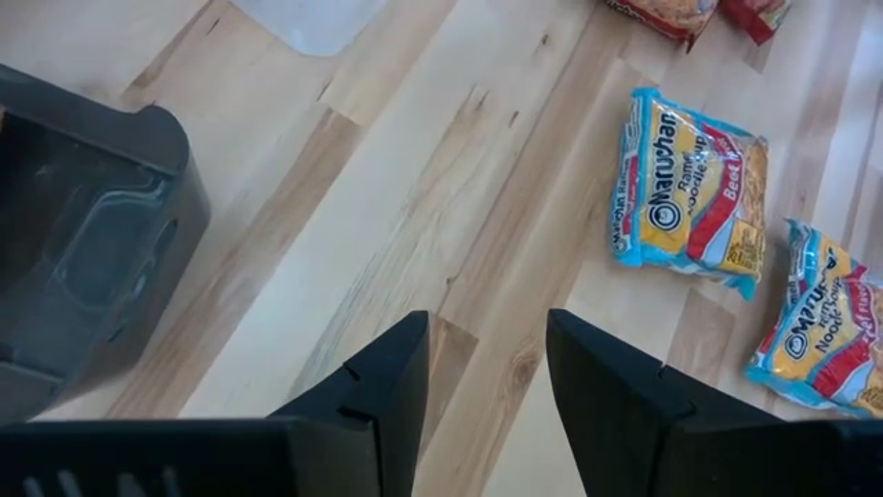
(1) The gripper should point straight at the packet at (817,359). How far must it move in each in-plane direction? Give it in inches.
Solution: right: 10.3 inches and down: 5.1 inches
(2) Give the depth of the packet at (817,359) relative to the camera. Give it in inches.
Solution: 12.8 inches
